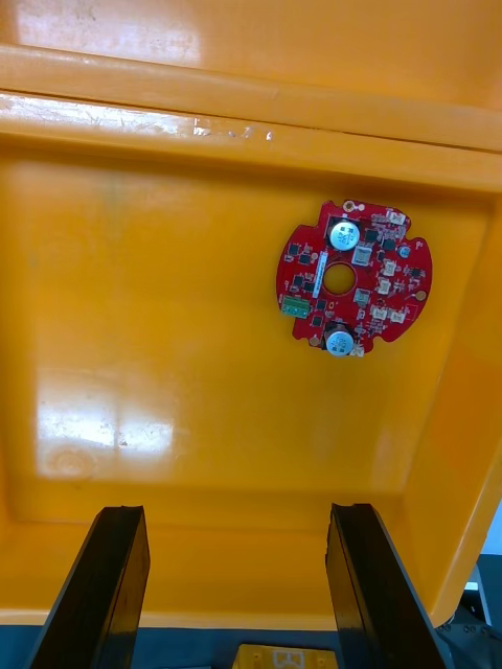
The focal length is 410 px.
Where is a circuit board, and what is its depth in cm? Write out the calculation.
Location: (391, 282)
Edges: (340, 355), (367, 203)
Apparent span = sqrt((367 - 340)^2 + (355 - 203)^2) = 154 px
Real span: about 8.9 cm
Depth = focal length * real span / apparent span = 410 * 8.9 / 154 = 23.7 cm
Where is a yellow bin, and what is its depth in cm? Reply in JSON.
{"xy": [149, 199], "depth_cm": 23.2}
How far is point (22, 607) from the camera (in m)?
0.263
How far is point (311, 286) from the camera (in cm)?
25.0
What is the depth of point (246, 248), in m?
0.245
